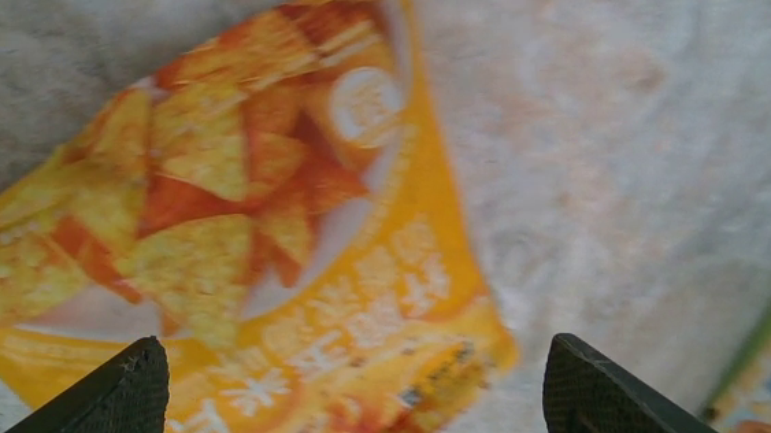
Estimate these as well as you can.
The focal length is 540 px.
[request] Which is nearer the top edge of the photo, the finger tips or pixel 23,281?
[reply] pixel 23,281
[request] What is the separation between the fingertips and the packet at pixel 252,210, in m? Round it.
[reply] roughly 0.05 m
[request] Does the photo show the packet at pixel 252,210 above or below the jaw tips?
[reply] above
